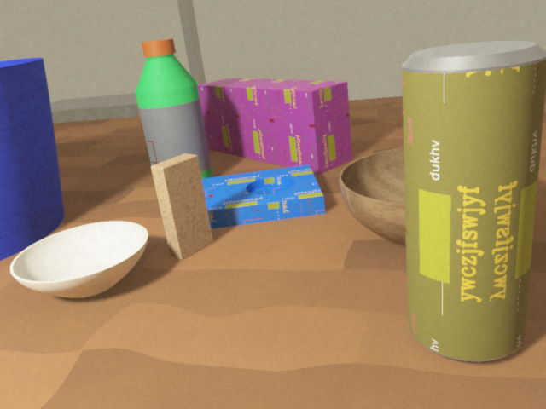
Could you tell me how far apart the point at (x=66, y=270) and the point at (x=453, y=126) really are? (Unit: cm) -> 28
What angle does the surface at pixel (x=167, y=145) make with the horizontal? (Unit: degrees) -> 90
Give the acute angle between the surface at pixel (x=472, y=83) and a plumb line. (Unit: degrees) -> 0
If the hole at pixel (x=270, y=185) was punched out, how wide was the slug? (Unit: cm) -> 4
